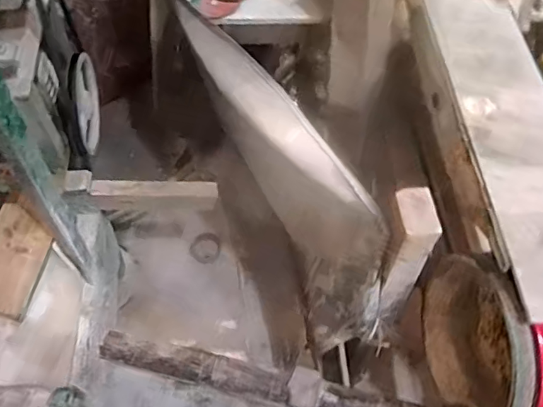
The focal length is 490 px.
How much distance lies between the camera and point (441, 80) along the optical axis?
86.0 cm

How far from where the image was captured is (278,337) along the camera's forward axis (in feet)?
4.216

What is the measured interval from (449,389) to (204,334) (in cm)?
69.6

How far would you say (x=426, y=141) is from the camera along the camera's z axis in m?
1.062

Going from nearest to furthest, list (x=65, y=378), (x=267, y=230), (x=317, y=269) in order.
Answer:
(x=65, y=378) < (x=317, y=269) < (x=267, y=230)

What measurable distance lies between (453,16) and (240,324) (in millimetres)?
903

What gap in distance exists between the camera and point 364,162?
1.098m

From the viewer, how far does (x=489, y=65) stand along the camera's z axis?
0.883 m

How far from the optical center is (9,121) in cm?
54.0

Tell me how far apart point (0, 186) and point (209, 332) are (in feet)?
2.420

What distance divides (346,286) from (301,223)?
0.642ft

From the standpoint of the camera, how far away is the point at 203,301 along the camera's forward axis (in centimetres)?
139.8

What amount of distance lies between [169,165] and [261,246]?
0.397 metres

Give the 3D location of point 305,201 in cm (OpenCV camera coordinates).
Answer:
(6.9, -0.3, 107.1)

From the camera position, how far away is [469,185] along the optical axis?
0.763m

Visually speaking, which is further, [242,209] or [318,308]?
[242,209]

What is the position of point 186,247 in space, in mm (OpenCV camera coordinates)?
(-260, 133, 1472)

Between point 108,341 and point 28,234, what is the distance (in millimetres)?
283

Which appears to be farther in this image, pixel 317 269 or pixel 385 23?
pixel 317 269

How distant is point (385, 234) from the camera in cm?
80.7

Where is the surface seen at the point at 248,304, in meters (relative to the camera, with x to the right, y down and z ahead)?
(-0.068, 0.285, 1.391)

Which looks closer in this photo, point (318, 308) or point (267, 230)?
point (318, 308)

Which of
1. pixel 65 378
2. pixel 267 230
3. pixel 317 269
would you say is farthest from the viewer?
pixel 267 230
